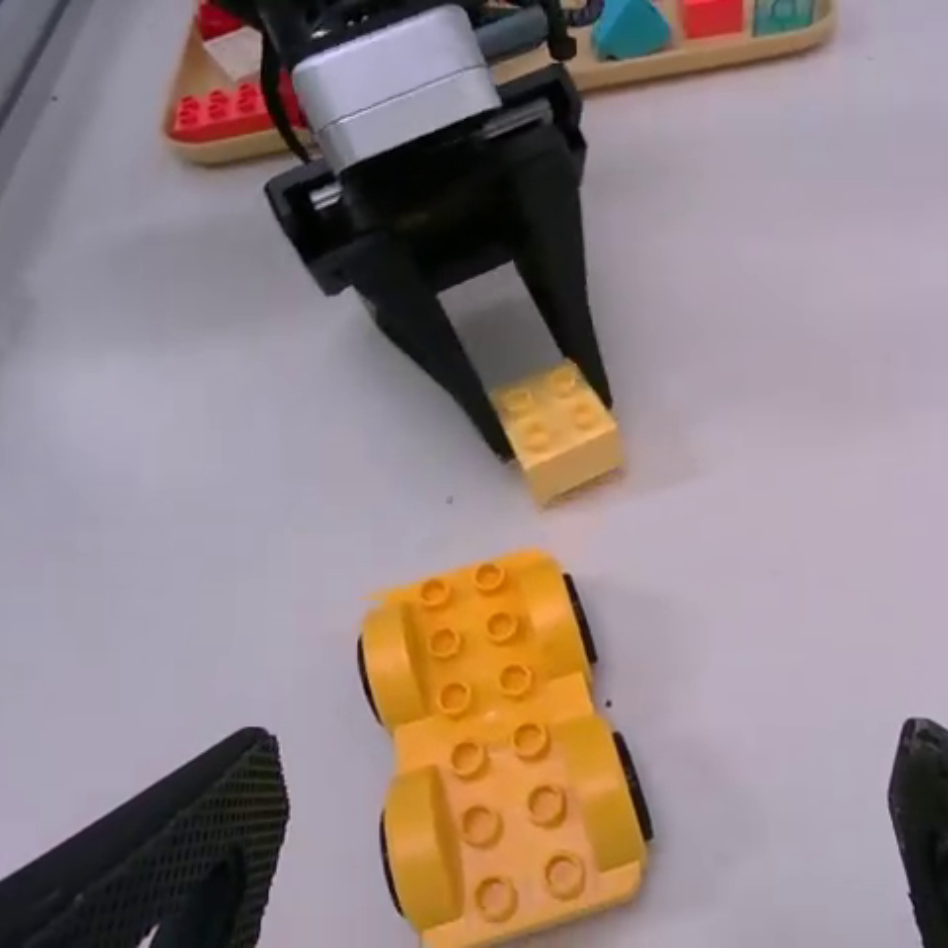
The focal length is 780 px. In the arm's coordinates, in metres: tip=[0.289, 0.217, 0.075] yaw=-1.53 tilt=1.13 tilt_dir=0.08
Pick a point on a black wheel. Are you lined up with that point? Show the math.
Black wheel: at (623, 749)
Spot straight below the gripper: (622, 911)
Offset right in the picture ≈ 0.001 m
Offset up in the picture ≈ 0.035 m
Picture right, in the arm's axes = (cos(yaw), sin(yaw)) = (cos(-1.53), sin(-1.53)) = (0.041, -0.999)
Picture up, in the arm's axes = (-sin(yaw), cos(yaw)) = (0.999, 0.041)
Move = offset right × picture right + offset up × picture up = 0.001 × (0.041, -0.999) + 0.035 × (0.999, 0.041) = (0.035, 0.000) m
Goal = tip + move = (0.289, 0.217) + (0.035, 0.000) = (0.324, 0.217) m
Length of the move = √(0.035² + 0.000²) = 0.035 m
Lined up (within 0.02 m)? 0.035 ≥ 0.02, so no
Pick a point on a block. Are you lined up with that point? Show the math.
Block: at (561, 433)
Spot straight below the gripper: (622, 911)
Offset right in the picture ≈ -0.014 m
Offset up in the picture ≈ 0.132 m
Picture right, in the arm's axes = (cos(yaw), sin(yaw)) = (cos(-1.53), sin(-1.53)) = (0.041, -0.999)
Picture up, in the arm's axes = (-sin(yaw), cos(yaw)) = (0.999, 0.041)
Move = offset right × picture right + offset up × picture up = -0.014 × (0.041, -0.999) + 0.132 × (0.999, 0.041) = (0.131, 0.019) m
Goal = tip + move = (0.289, 0.217) + (0.131, 0.019) = (0.420, 0.236) m
Length of the move = √(0.131² + 0.019²) = 0.132 m
Lined up (within 0.02 m)? 0.132 ≥ 0.02, so no
